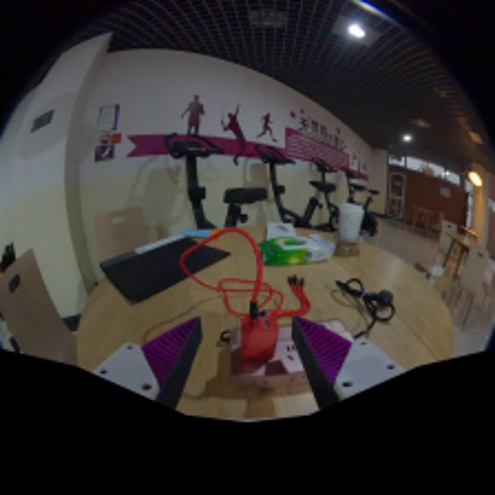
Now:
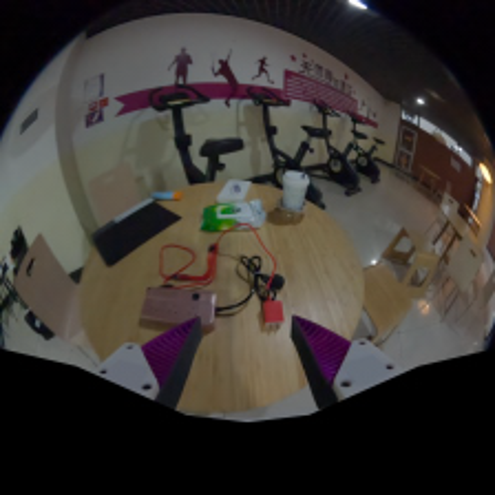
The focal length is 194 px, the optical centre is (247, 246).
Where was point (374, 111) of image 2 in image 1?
[364, 163]
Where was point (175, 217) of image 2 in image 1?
[222, 253]
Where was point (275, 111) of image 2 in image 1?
[280, 169]
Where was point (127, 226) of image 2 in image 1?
[155, 258]
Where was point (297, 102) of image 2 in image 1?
[298, 161]
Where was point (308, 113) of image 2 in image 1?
[308, 173]
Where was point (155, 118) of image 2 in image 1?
[166, 168]
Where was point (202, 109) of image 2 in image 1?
[212, 165]
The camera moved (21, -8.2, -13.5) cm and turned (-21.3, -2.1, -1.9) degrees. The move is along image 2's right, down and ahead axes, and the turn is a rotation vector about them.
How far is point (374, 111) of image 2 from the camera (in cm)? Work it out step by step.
Match in image 1: (364, 163)
Lens distortion: too large to triangulate
Estimated depth ≈ 368.5 cm
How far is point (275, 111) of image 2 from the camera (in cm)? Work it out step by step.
Match in image 1: (280, 169)
Lens distortion: too large to triangulate
Estimated depth ≈ 222.2 cm
